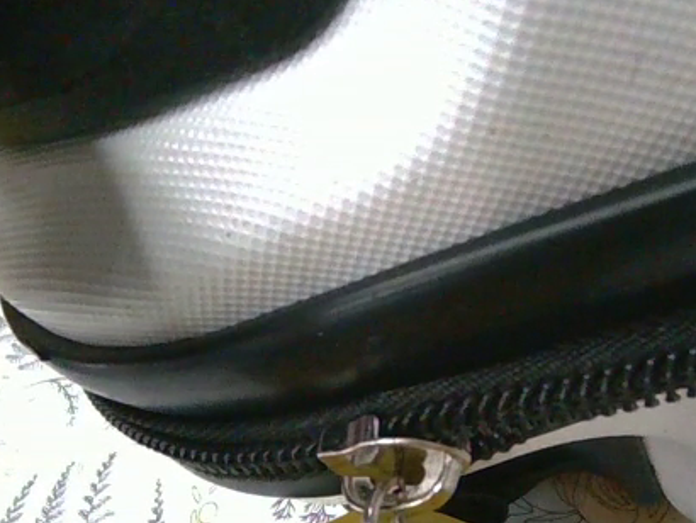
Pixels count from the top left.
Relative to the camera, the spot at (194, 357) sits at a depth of 6.6 centimeters.
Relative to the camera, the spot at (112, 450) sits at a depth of 24.6 centimeters.
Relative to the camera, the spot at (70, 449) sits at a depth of 25.7 centimeters.
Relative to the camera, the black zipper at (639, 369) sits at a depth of 6.0 centimeters.
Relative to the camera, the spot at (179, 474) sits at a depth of 22.4 centimeters.
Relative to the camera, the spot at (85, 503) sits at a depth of 23.5 centimeters.
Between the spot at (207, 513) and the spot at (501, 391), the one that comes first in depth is the spot at (501, 391).
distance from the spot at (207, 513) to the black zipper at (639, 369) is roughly 17.8 centimeters
